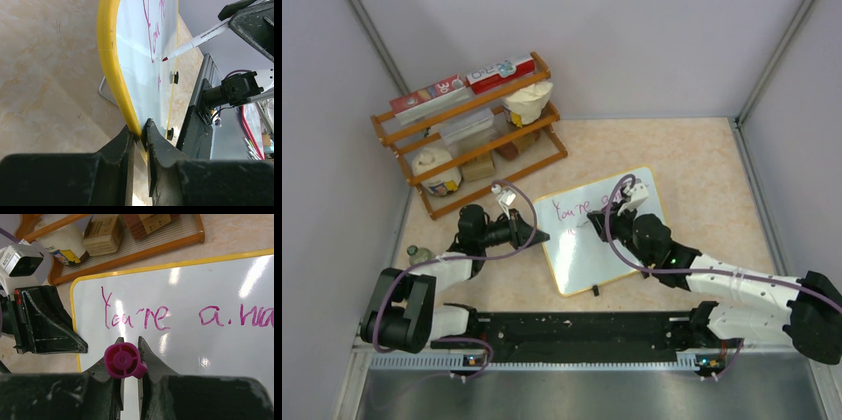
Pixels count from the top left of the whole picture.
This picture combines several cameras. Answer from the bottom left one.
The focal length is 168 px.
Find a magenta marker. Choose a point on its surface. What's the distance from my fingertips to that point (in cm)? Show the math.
Where the fingertips would meet: at (132, 341), depth ~ 14.9 cm
Magenta marker: at (122, 361), depth ~ 7.8 cm
Ahead = object depth - fingertip depth = 7.8 - 14.9 = -7.1 cm
Right of the fingertips ~ -0.3 cm
Down from the fingertips ~ 0.0 cm
Straight-line distance = sqrt(ahead**2 + right**2 + down**2) = sqrt((-7.1)**2 + (-0.3)**2 + 0.0**2) = 7.1 cm
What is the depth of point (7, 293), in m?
0.23
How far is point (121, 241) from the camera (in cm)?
53.3
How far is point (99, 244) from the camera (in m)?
0.49
